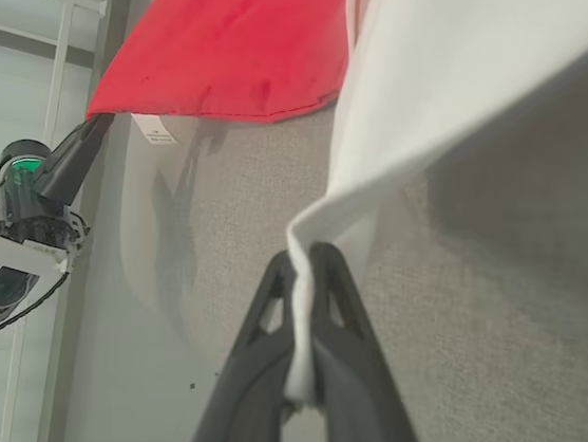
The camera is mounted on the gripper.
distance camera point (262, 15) 29.5 cm.
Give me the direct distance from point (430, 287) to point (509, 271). 3.6 cm.
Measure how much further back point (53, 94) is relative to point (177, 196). 120.1 cm.
